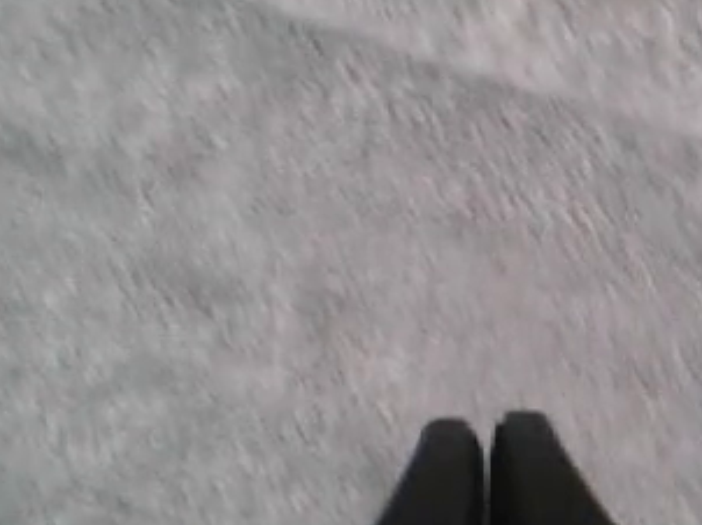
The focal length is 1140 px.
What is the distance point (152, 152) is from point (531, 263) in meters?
0.09

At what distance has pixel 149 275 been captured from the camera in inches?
10.64

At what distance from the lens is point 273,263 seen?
259 millimetres

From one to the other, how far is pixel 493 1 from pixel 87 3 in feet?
0.31

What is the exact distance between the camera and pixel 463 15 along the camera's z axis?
0.23 meters

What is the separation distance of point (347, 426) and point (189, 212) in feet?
0.20

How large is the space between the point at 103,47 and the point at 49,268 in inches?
2.10

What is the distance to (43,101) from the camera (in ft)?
0.90

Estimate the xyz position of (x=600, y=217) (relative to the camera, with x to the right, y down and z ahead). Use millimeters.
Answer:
(51, -9, 229)

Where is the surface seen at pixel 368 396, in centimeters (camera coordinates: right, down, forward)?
(0.4, 2.9, 25.4)

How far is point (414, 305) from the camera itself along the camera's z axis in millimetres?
248

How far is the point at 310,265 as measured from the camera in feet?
0.84

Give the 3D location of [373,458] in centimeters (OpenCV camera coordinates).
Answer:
(0.5, 4.3, 25.4)

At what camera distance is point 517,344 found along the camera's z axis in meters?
0.24

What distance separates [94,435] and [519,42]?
0.446 feet

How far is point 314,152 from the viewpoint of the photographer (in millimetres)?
252

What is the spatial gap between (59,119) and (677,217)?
143mm

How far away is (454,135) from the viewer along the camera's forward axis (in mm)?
239
